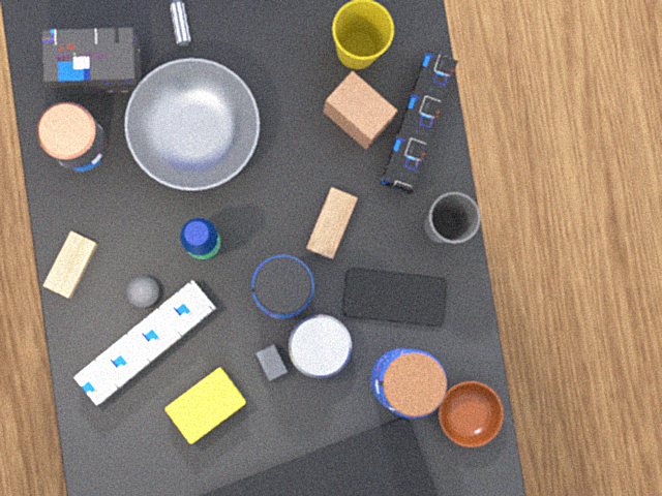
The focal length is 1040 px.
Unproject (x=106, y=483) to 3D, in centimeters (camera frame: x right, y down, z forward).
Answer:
(-30.3, 31.7, 140.6)

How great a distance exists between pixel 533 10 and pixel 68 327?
137.0cm

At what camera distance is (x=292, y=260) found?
1.31 m

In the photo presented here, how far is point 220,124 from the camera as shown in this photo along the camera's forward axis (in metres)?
1.45

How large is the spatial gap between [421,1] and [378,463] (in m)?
0.65

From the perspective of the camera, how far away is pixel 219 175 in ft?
4.66

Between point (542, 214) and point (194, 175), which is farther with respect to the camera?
point (542, 214)

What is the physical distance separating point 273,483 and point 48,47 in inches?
25.65

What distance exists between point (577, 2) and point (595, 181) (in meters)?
0.40

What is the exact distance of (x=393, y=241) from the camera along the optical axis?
57.32 inches

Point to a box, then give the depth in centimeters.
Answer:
[91, 60], 137.1 centimeters

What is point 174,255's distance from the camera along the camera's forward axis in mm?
1436

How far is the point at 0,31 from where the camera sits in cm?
225.1

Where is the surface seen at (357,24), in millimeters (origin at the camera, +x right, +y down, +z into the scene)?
(37, -311, 1450)

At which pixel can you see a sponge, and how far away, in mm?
[205,405], 1385 mm

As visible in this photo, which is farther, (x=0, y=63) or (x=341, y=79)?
(x=0, y=63)

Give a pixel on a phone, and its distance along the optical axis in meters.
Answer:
(394, 297), 1.441 meters

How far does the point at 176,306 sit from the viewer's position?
1392mm

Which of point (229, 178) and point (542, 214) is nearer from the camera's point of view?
point (229, 178)

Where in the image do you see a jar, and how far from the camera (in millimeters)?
(409,382), 1305 millimeters

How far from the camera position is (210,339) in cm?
143.0
